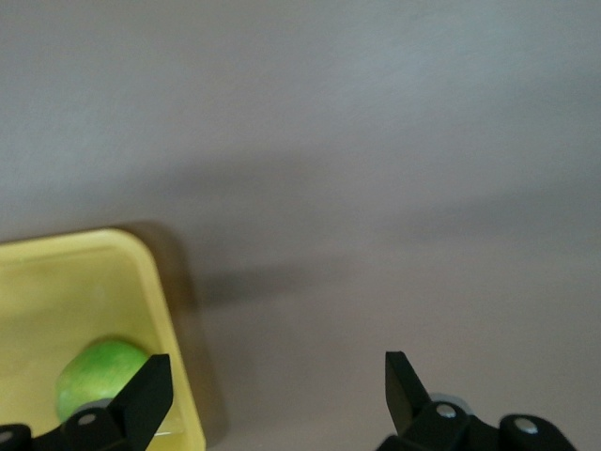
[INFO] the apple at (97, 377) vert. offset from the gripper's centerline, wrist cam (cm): down: 8.5
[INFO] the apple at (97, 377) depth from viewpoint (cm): 30.7
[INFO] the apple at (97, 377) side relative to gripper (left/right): left
